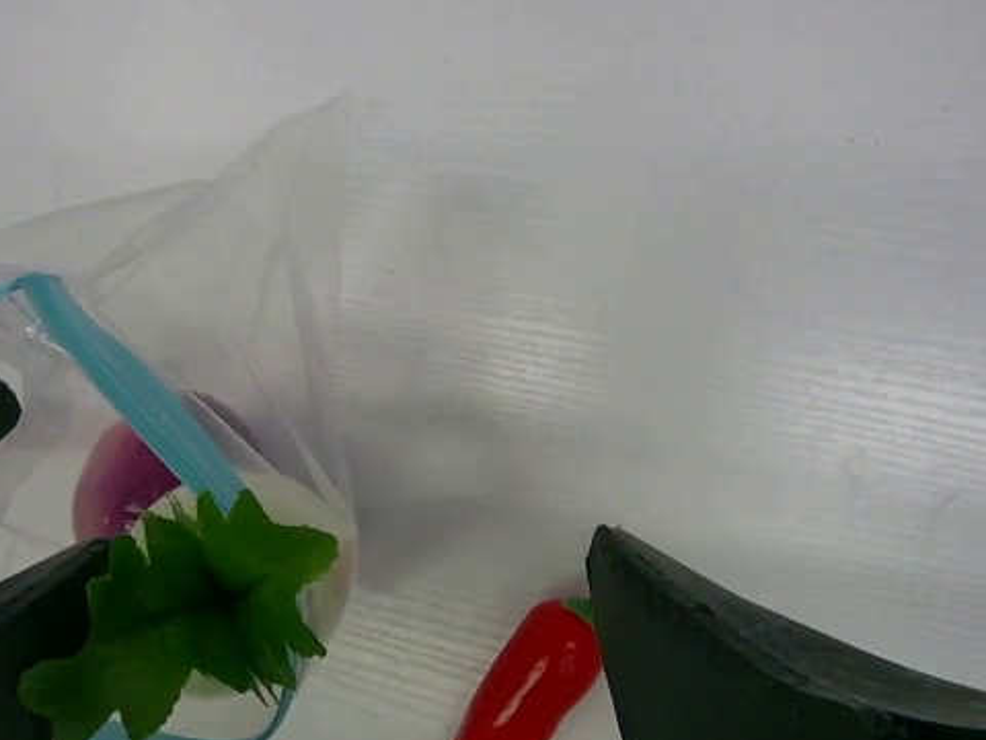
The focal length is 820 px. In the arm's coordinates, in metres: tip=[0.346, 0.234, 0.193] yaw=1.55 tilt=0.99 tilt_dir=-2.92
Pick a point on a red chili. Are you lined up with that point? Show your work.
Red chili: at (545, 669)
Spot straight below the gripper: (524, 526)
Error right in the picture ≈ 0.010 m
Error up in the picture ≈ -0.048 m
Picture right, in the arm's axes = (cos(yaw), sin(yaw)) = (cos(1.55), sin(1.55)) = (0.021, 1.000)
Picture up, in the arm's axes = (-sin(yaw), cos(yaw)) = (-1.000, 0.021)
Move = error right · picture right + error up · picture up = 0.010 · (0.021, 1.000) + (-0.048) · (-1.000, 0.021) = (0.048, 0.009) m
Goal = tip + move = (0.346, 0.234) + (0.048, 0.009) = (0.394, 0.243) m
Distance to move = √(0.048² + 0.009²) = 0.049 m
Lined up (within 0.02 m)? 0.049 ≥ 0.02, so no
